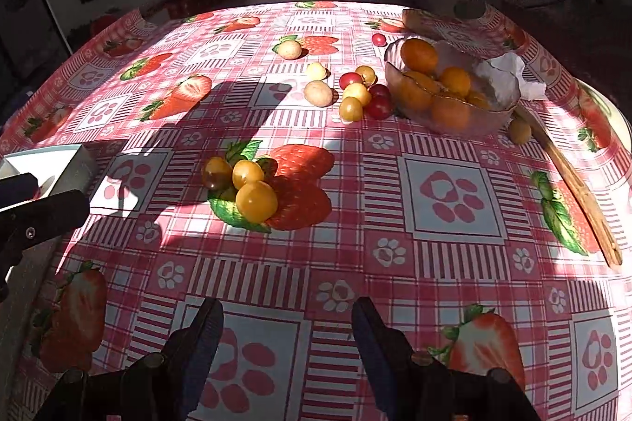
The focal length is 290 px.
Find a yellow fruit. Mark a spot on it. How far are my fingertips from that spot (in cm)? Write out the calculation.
Where the fingertips would meet: pixel (288, 311), depth ≈ 12.9 cm
Yellow fruit: pixel (255, 199), depth ≈ 16.0 cm
Ahead = object depth - fingertip depth = 16.0 - 12.9 = 3.1 cm
Right of the fingertips ≈ -1.8 cm
Down from the fingertips ≈ -5.5 cm
Total distance = sqrt(ahead^2 + right^2 + down^2) = sqrt(3.1^2 + (-1.8)^2 + (-5.5)^2) = 6.6 cm
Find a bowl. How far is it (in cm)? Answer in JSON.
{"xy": [446, 115], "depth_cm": 16.7}
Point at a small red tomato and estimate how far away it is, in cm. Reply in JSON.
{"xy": [351, 77], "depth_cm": 22.2}
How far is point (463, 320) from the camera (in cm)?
12.7
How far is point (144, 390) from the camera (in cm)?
5.8
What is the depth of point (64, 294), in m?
0.159
